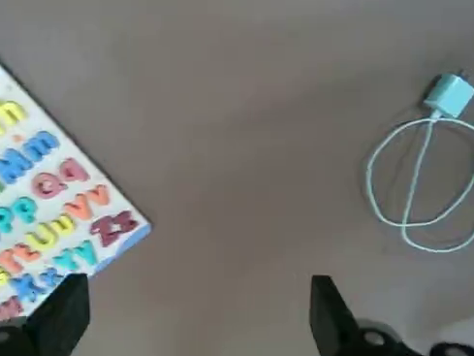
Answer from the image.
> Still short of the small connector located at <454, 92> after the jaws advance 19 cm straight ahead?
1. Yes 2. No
1
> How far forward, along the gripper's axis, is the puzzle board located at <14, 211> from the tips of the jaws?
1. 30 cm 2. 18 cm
1
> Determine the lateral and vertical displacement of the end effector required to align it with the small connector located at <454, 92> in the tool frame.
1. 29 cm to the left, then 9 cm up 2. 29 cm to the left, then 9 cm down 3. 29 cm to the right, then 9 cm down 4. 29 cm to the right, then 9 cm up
4
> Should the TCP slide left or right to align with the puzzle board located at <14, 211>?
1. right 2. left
2
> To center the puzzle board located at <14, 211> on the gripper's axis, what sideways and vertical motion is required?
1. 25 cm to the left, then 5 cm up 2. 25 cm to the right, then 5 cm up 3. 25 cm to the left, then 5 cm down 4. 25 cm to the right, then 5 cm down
3
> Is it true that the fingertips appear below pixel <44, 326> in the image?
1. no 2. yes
1
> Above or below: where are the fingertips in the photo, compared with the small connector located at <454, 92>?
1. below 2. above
1
